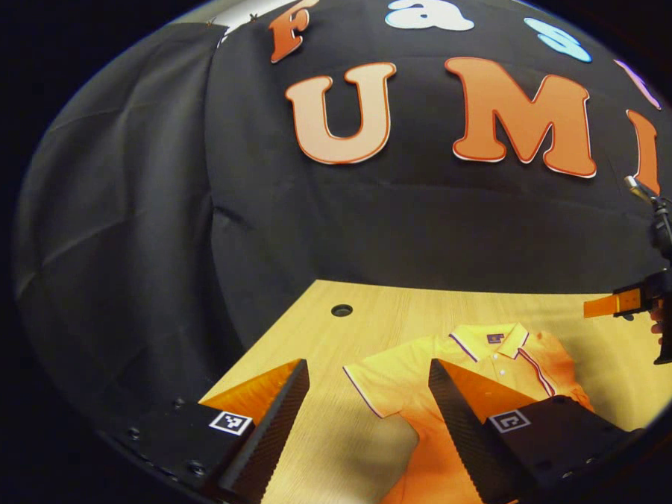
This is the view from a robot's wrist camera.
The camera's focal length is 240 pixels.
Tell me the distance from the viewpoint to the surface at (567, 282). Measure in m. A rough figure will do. Roughly 0.44m.
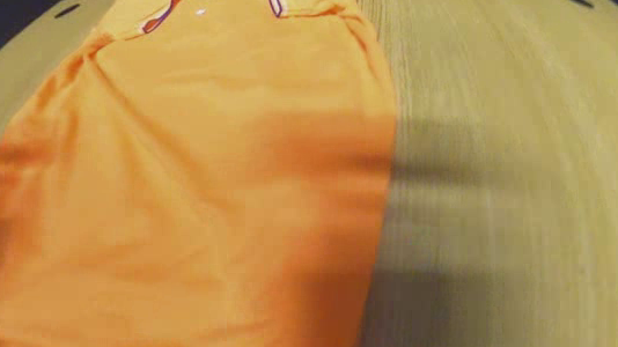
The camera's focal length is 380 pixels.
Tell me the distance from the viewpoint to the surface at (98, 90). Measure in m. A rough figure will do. Roughly 0.25m.
